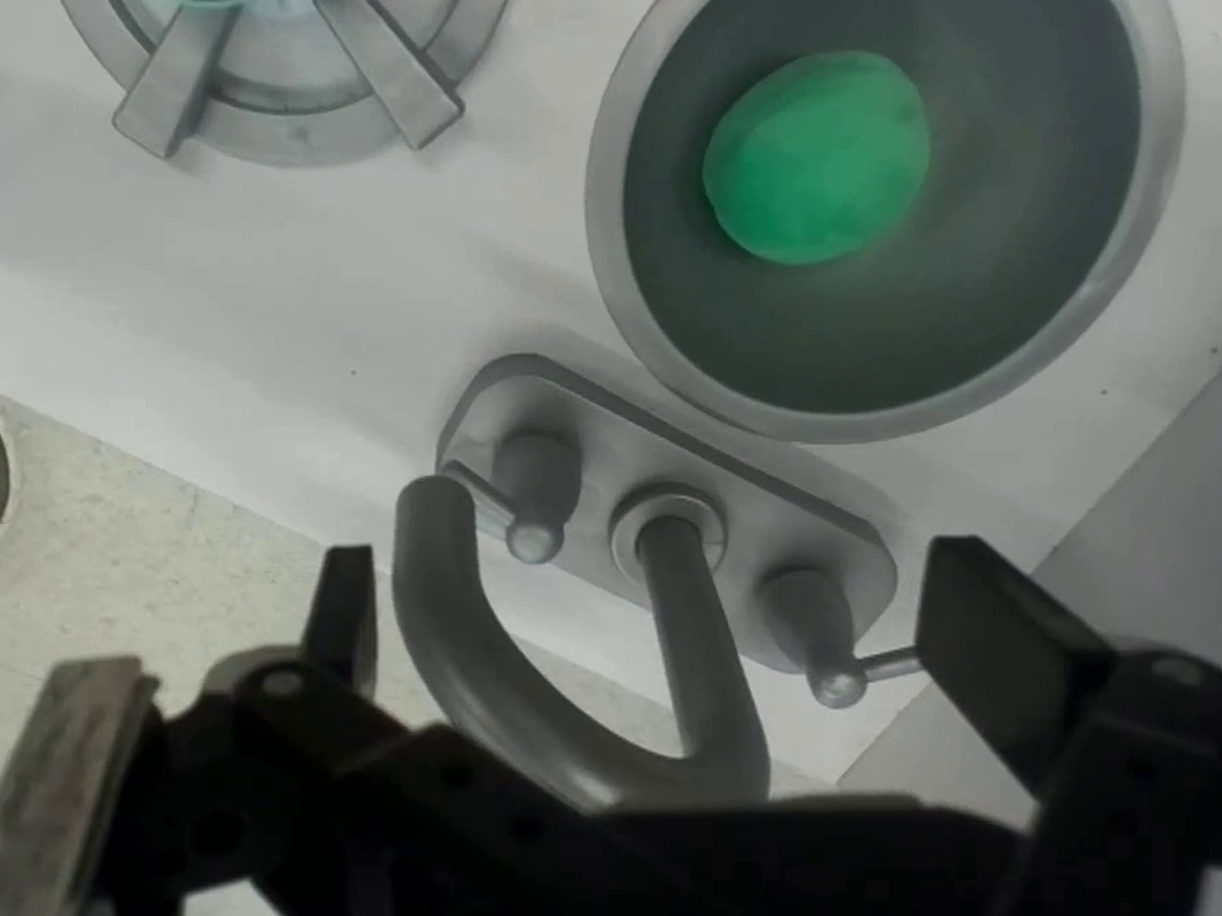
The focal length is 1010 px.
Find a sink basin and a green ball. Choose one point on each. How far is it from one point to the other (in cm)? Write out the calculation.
Sink basin: pixel (1021, 310), depth ≈ 31.2 cm
Green ball: pixel (822, 161), depth ≈ 30.3 cm
Difference across the image ≈ 7.8 cm
Depth difference = 31.2 - 30.3 = 0.9 cm
Distance = sqrt(difference across the image^2 + depth difference^2) = sqrt(7.8^2 + 0.9^2) = 7.9 cm
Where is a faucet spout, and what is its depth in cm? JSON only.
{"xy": [486, 673], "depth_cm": 19.2}
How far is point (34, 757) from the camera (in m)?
0.101
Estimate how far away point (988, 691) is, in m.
0.142
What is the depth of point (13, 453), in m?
0.990
